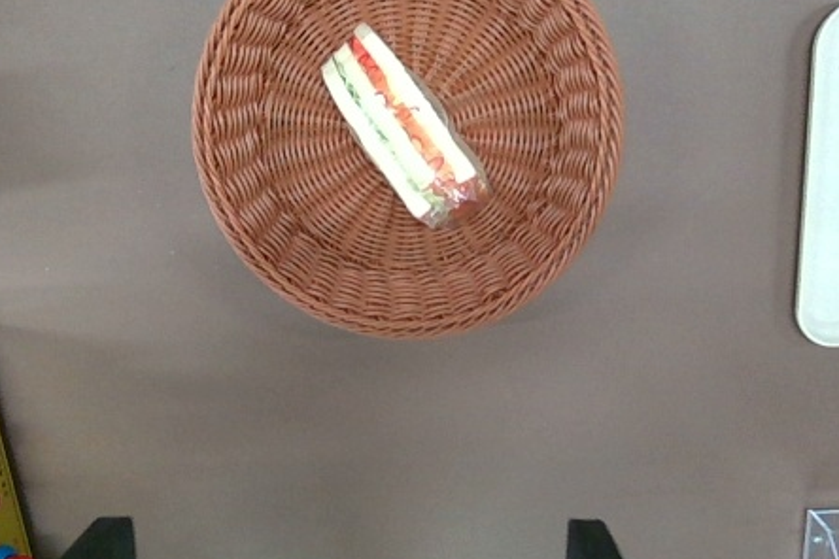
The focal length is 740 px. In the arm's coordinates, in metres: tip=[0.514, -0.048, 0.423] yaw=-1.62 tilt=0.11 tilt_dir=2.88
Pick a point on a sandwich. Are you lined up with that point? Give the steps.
Sandwich: pixel (403, 125)
Spot straight below the gripper: (404, 216)
Gap right in the image: about 0.002 m
Gap up in the image: about 0.072 m
Image right, in the arm's axes = (cos(yaw), sin(yaw)) = (cos(-1.62), sin(-1.62)) = (-0.049, -0.999)
Image up, in the arm's axes = (-sin(yaw), cos(yaw)) = (0.999, -0.049)
Move = gap right * image right + gap up * image up = 0.002 * (-0.049, -0.999) + 0.072 * (0.999, -0.049) = (0.072, -0.006) m
New position = tip + move = (0.514, -0.048) + (0.072, -0.006) = (0.586, -0.054) m
Length of the move = sqrt(0.072^2 + (-0.006)^2) = 0.072 m
Lined up (within 0.02 m)? 0.072 >= 0.02, so no
